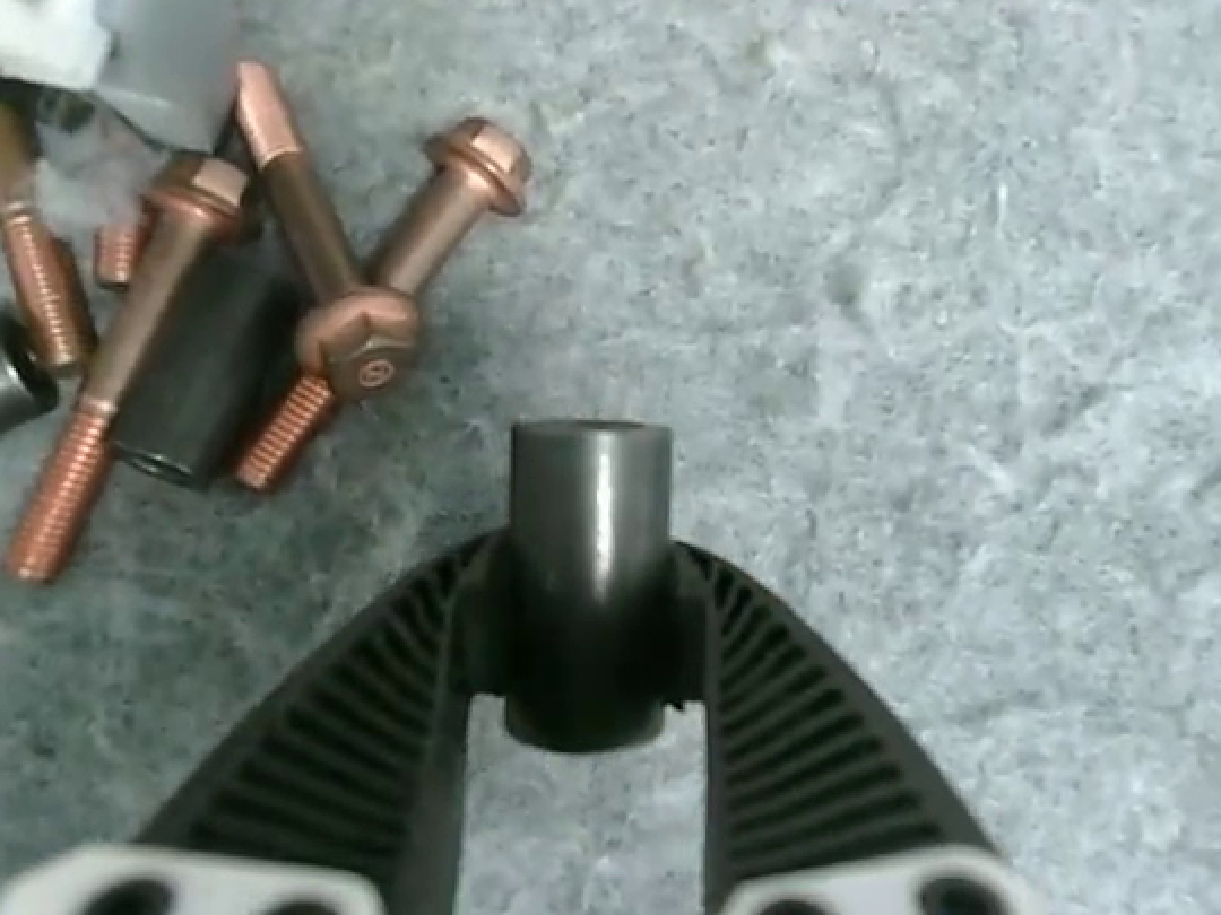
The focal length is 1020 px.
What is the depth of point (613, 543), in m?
0.118
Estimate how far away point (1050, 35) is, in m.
0.216
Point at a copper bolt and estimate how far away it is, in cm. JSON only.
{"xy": [195, 197], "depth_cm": 17.3}
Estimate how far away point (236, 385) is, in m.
0.165
